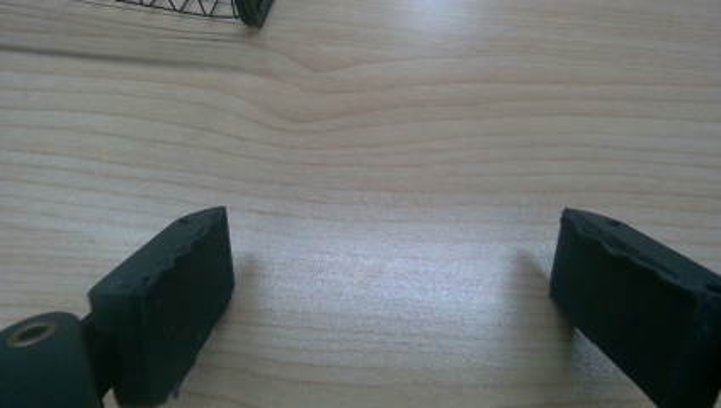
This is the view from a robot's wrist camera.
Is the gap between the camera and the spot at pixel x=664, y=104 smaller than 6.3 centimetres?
no
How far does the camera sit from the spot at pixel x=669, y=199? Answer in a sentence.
Seen from the camera, the spot at pixel x=669, y=199 lies at a depth of 11.5 centimetres.
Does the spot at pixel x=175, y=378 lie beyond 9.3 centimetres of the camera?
no
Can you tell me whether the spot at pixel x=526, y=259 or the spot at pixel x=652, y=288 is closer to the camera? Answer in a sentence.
In the comparison between the spot at pixel x=526, y=259 and the spot at pixel x=652, y=288, the closer to the camera is the spot at pixel x=652, y=288.
